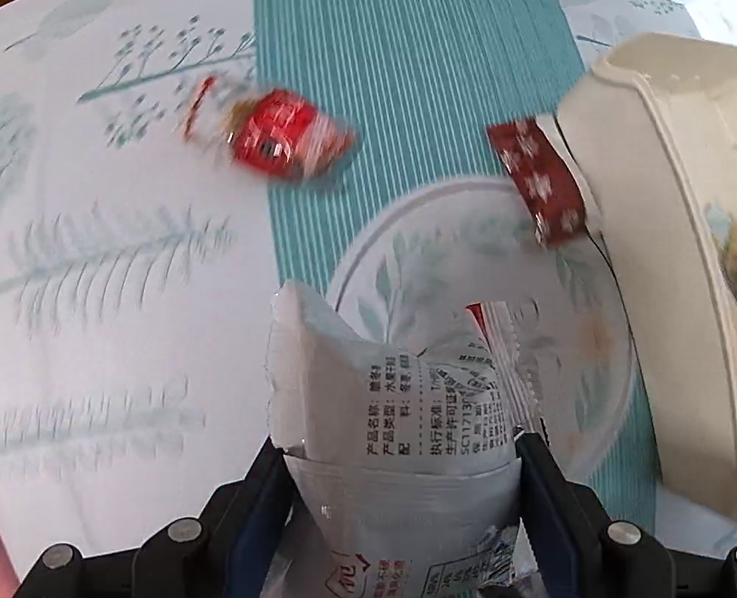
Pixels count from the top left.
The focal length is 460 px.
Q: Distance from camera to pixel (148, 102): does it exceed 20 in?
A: no
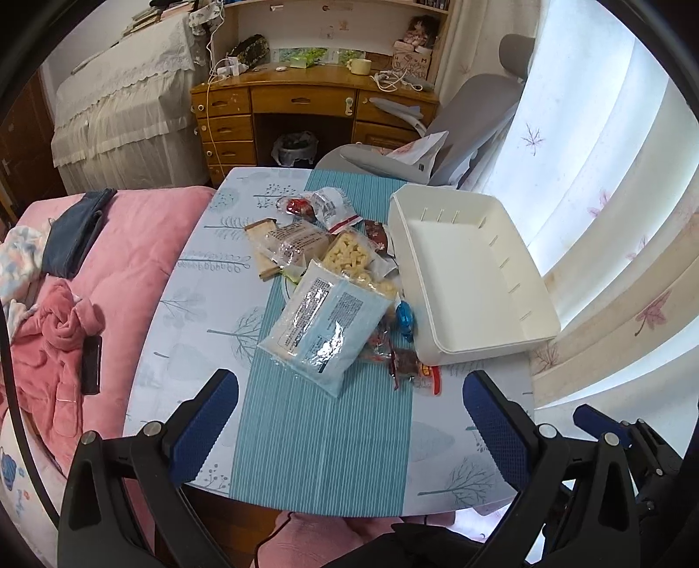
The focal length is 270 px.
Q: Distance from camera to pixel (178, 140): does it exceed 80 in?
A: no
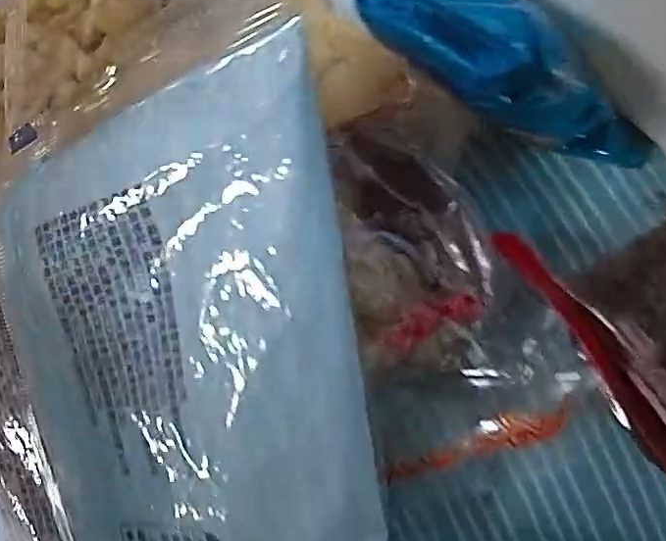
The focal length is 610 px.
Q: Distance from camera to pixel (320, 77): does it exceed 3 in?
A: yes
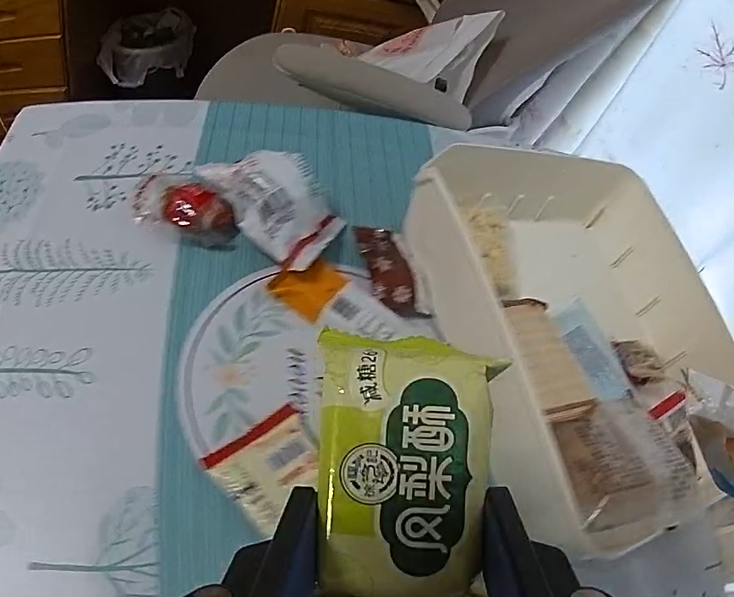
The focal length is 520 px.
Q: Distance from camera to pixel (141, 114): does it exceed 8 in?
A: yes
